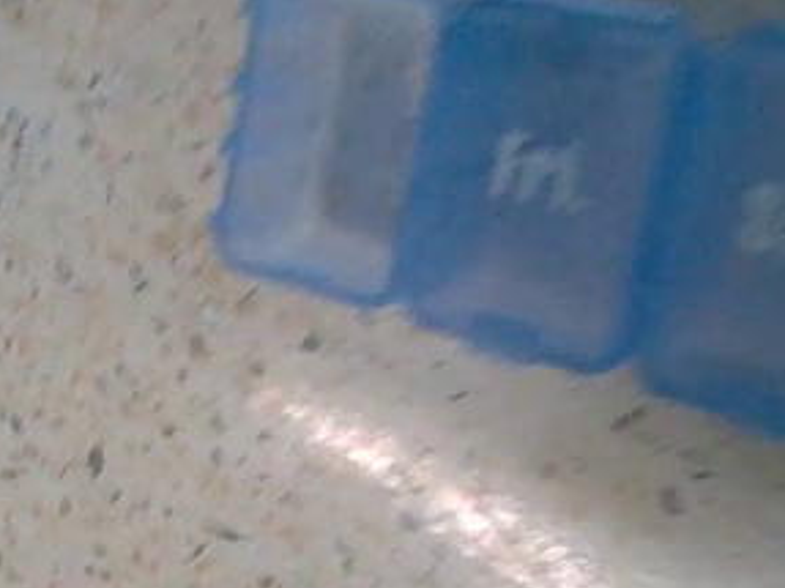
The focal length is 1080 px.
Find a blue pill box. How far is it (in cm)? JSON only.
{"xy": [605, 217], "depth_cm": 11.8}
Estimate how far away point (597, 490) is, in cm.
14.2
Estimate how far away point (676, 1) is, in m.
0.131
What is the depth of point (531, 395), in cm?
14.6
